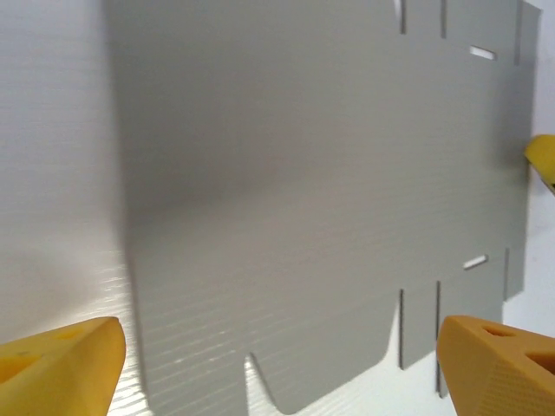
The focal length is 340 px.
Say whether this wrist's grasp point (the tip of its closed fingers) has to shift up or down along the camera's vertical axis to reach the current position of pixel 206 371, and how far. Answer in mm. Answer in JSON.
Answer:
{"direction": "down", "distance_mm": 25}

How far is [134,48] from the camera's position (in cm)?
10.3

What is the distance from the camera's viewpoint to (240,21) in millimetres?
123

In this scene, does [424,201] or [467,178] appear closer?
[424,201]

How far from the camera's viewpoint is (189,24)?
0.368 feet

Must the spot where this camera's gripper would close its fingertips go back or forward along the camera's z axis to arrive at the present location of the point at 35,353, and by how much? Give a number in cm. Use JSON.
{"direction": "back", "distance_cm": 2.3}

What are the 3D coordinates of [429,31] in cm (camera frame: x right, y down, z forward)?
(8.7, -9.9, 19.0)

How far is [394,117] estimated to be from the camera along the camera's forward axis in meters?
0.18

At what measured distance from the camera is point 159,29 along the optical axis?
0.350 feet

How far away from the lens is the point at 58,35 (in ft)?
0.30

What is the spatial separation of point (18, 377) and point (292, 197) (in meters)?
0.10

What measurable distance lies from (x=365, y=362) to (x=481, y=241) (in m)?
0.14

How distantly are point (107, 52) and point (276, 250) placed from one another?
0.296 feet

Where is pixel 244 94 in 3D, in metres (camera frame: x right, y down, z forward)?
(-0.011, -0.042, 0.126)

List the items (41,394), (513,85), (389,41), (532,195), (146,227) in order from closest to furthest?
(41,394) → (146,227) → (389,41) → (513,85) → (532,195)

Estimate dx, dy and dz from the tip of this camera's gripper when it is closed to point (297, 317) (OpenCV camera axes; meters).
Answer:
(0.008, 0.013, 0.055)

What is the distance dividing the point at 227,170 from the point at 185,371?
7.3 cm

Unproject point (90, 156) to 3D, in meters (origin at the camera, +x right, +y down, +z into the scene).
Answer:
(-0.054, -0.015, 0.099)

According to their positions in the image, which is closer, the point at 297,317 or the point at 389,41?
the point at 297,317

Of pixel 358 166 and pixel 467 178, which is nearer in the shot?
pixel 358 166

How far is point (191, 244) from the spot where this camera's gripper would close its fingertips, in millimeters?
46

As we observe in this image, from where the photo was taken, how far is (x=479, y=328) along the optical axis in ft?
0.26

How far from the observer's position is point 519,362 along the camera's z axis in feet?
0.21

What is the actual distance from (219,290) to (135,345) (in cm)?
3.3

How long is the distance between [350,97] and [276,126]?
46 mm

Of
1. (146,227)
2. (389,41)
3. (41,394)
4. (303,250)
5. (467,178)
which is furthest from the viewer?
(467,178)

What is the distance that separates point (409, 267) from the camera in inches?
7.71
